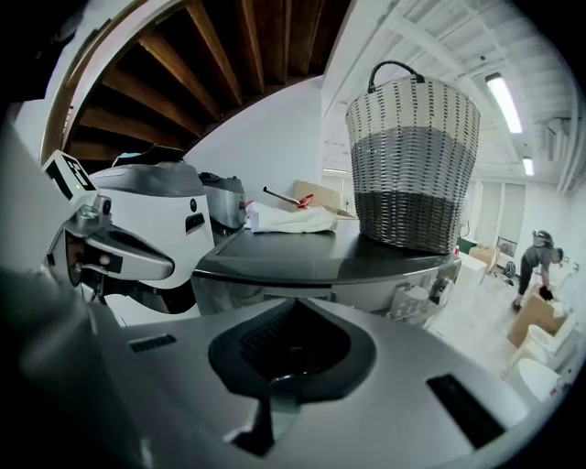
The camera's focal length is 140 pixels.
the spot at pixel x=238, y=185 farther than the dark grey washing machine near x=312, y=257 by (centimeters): 89.9
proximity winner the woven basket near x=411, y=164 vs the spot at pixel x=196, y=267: spot at pixel x=196, y=267
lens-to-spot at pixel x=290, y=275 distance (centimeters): 18.4
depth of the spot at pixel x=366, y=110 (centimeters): 27.1
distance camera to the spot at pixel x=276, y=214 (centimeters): 45.2
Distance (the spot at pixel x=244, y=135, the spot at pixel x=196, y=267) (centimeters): 166.4
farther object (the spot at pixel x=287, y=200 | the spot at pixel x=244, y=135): spot at pixel x=244, y=135
